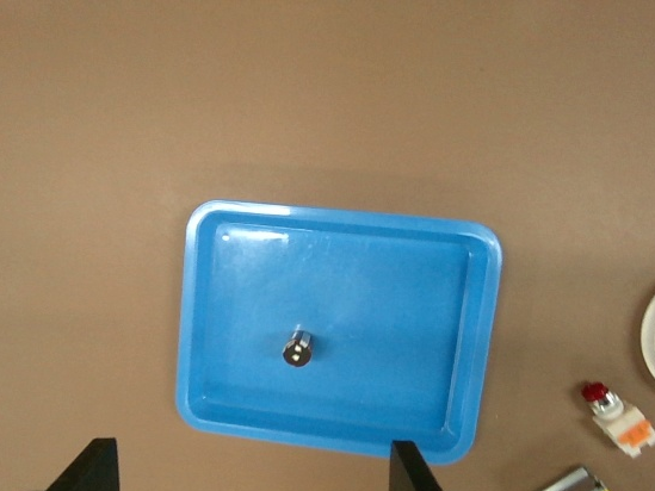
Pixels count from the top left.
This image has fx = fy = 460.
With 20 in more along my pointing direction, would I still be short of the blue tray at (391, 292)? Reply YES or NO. NO
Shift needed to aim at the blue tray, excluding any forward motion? 5.2 in to the right, 1.2 in up
